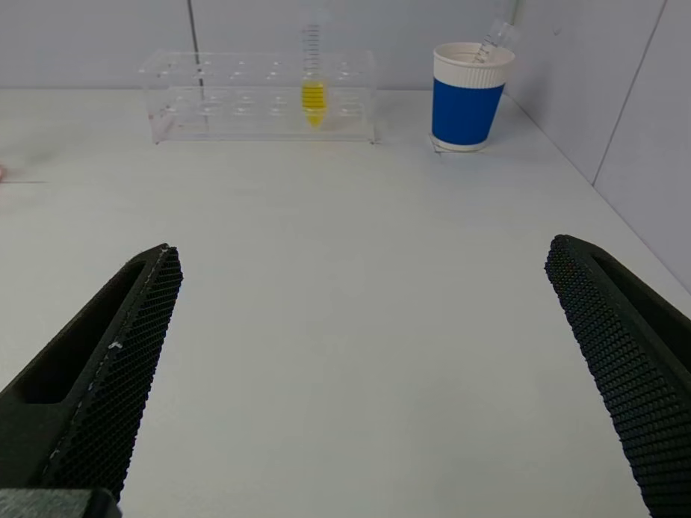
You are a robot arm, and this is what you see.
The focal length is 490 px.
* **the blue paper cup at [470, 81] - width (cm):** 6.2
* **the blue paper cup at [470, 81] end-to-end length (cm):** 10.8
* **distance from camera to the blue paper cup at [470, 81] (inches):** 17.8
